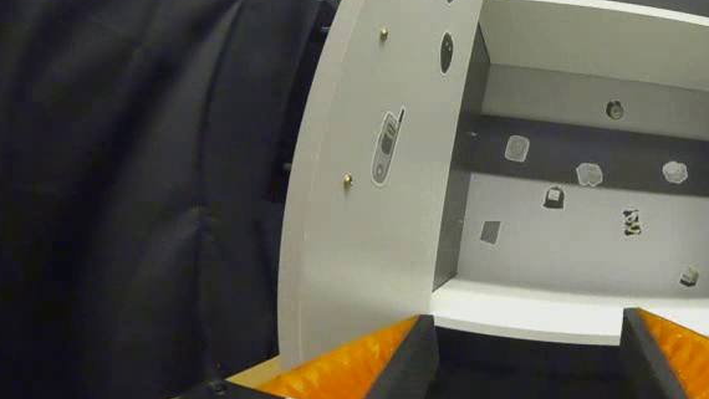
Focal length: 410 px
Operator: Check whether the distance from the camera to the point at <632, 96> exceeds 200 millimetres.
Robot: yes
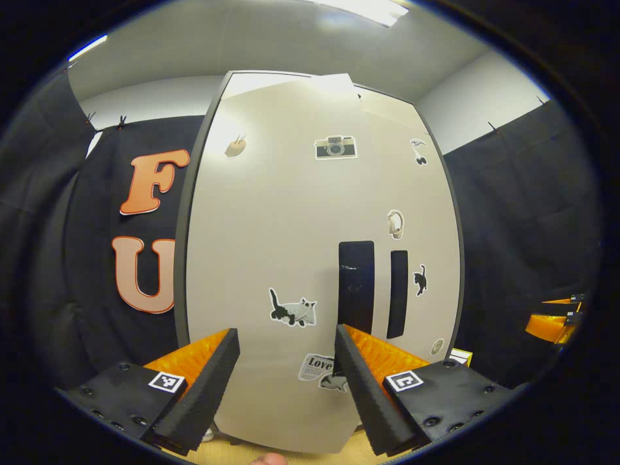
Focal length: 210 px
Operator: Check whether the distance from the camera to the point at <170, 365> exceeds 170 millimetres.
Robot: no
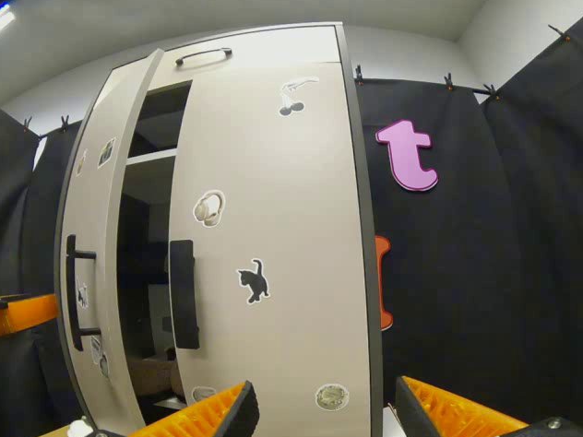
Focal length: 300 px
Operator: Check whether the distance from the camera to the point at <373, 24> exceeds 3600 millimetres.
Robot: no
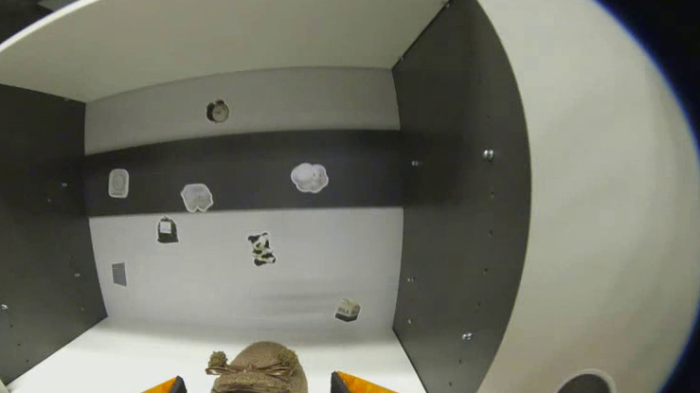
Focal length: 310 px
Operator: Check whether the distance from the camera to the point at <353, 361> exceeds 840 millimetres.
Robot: no
